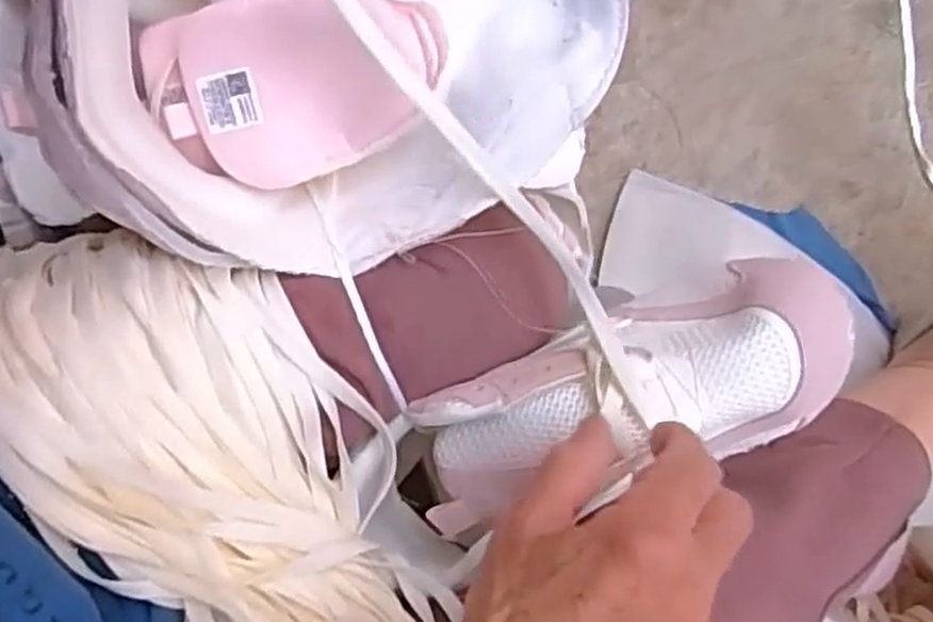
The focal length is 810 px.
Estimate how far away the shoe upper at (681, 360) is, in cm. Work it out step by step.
Edges: (438, 487), (851, 309)
Actual size ≈ 20.4 cm
Size in the image = sqrt((851 - 438)^2 + (487 - 309)^2) = 450 px
Distance from the camera = focal length * actual size / size in the image = 810 * 20.4 / 450 = 36.7 cm
